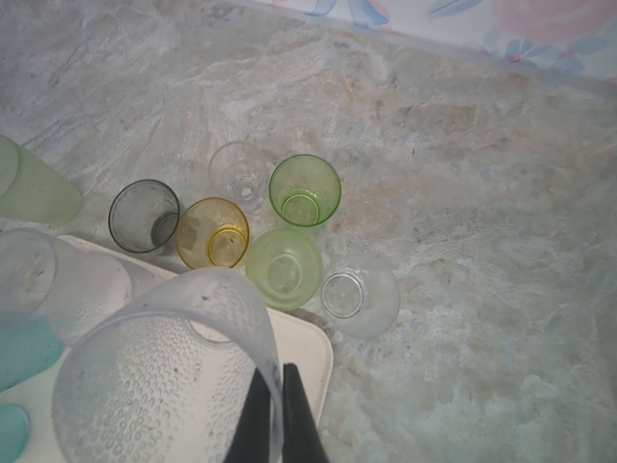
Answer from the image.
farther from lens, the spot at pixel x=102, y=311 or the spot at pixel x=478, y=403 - The spot at pixel x=478, y=403
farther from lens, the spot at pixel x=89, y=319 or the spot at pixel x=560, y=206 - The spot at pixel x=560, y=206
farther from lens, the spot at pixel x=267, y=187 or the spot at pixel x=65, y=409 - The spot at pixel x=267, y=187
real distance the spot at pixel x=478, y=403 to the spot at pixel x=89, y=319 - 40.4 cm
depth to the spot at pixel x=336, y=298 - 32.4 cm
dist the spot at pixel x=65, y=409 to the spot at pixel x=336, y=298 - 27.3 cm
